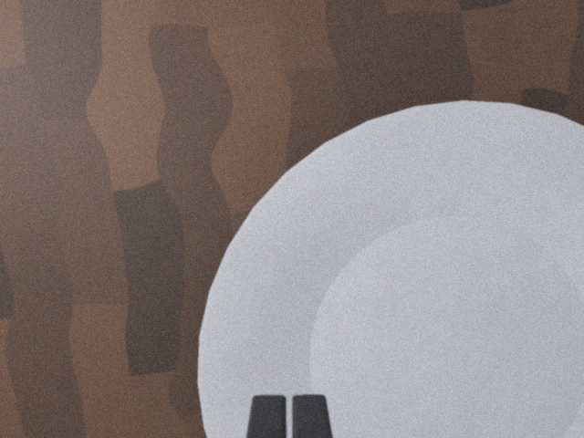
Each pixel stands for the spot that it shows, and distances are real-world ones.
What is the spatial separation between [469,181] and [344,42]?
0.10 m

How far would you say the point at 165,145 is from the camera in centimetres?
21.3

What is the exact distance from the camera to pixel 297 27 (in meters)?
0.21

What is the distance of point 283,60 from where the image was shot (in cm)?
21.1

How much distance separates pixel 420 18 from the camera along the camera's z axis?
0.690 feet

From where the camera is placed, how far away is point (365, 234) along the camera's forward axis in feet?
0.69

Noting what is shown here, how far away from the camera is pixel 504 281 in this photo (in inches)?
8.46

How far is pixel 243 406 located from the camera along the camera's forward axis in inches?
8.11

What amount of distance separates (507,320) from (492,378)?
0.03 metres

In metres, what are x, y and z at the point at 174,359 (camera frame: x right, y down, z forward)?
(-0.065, 0.077, 0.220)

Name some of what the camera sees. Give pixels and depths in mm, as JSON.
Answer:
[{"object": "plate", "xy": [411, 282], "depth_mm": 214}]

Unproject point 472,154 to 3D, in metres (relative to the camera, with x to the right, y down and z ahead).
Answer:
(0.091, -0.032, 0.201)

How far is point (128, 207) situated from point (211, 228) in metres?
0.05

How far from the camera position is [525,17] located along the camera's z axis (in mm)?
211

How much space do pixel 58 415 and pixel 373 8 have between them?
0.918 feet
